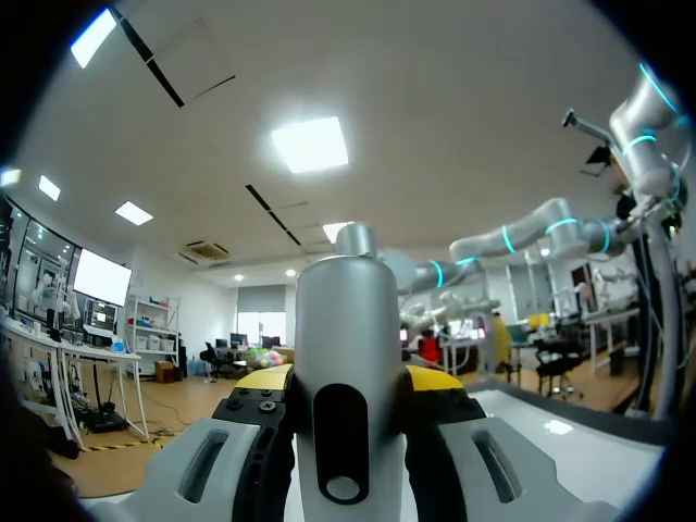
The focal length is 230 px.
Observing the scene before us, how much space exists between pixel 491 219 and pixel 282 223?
334.6 centimetres

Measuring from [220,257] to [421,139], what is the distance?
13.725 feet

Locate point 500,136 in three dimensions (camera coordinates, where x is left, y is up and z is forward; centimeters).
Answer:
(-149.8, 134.8, 170.1)

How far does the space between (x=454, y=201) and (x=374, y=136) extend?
1.610 metres

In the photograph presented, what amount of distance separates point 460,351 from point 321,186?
424.4cm

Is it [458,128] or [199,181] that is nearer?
[458,128]

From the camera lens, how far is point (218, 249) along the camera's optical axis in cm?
380.1

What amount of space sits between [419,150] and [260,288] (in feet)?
17.311

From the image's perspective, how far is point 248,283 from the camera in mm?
5635

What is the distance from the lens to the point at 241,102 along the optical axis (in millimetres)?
1327

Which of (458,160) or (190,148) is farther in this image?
(458,160)

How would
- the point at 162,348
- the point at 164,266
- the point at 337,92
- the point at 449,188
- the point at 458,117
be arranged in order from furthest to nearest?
the point at 164,266 → the point at 162,348 → the point at 449,188 → the point at 458,117 → the point at 337,92

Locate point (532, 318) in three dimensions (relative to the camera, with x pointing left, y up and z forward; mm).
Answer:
(-3619, -998, 3559)

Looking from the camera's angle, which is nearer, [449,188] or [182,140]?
[182,140]

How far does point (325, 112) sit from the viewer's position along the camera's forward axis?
1581 mm

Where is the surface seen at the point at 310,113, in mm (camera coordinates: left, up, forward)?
(356, 1287, 1573)

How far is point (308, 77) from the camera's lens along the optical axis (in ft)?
4.056

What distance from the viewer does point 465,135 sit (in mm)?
1778

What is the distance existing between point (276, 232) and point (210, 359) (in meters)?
2.997

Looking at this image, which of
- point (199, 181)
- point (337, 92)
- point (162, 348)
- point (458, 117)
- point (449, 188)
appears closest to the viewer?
point (337, 92)

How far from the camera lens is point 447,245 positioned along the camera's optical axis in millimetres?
4268

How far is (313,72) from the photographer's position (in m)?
1.197

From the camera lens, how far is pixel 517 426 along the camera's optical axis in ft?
0.891
